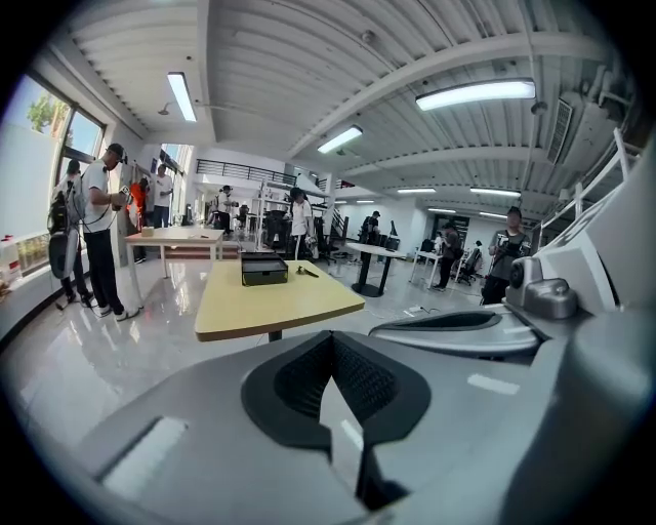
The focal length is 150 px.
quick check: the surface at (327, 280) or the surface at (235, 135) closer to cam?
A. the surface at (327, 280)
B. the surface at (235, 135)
A.
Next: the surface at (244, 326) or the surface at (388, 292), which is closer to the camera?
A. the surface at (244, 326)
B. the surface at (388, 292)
A.
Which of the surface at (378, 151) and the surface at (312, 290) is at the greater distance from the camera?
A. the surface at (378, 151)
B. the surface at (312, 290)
A.
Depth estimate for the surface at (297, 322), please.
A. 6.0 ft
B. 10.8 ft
A.
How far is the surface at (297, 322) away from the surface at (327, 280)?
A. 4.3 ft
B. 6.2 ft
A.
